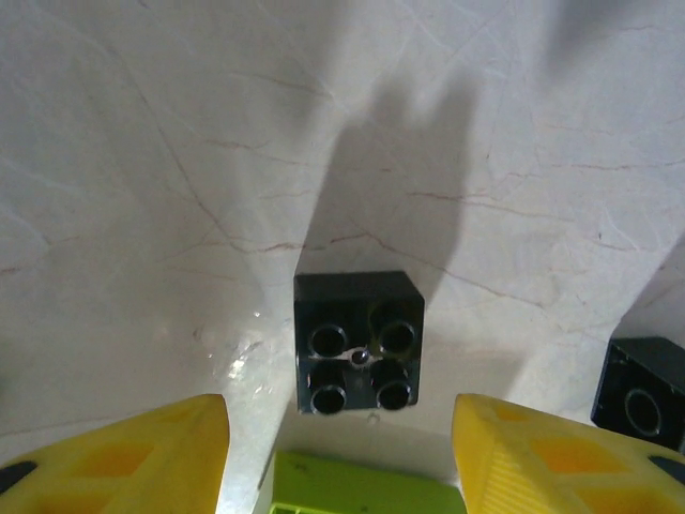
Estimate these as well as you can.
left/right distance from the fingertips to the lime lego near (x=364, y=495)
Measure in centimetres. 0.8 centimeters to the right
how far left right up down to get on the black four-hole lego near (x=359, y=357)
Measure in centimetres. 0.5 centimeters to the right / 0.4 centimeters up
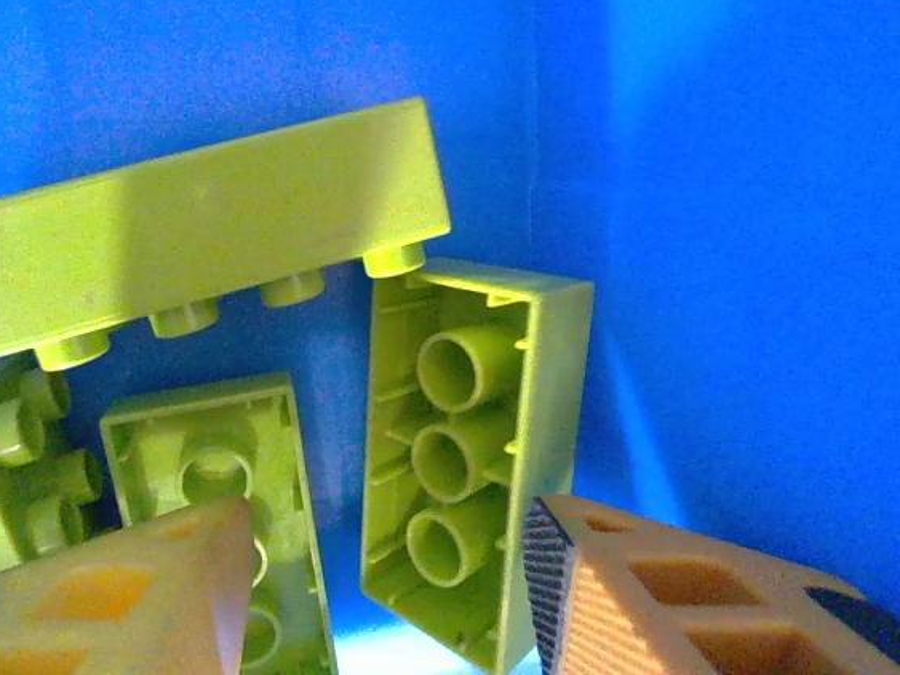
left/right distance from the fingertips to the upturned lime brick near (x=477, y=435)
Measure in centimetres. 1.4 centimeters to the right
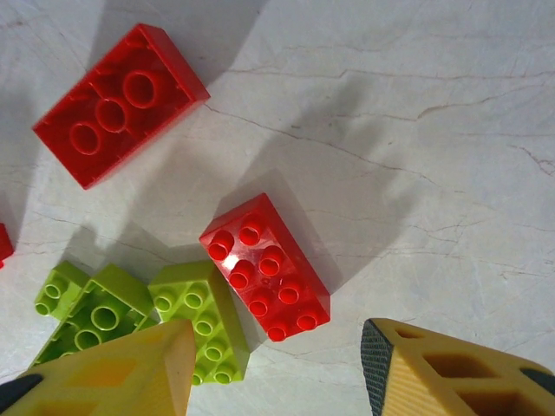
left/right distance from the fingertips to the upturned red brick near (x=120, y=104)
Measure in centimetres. 6.0 centimeters to the left
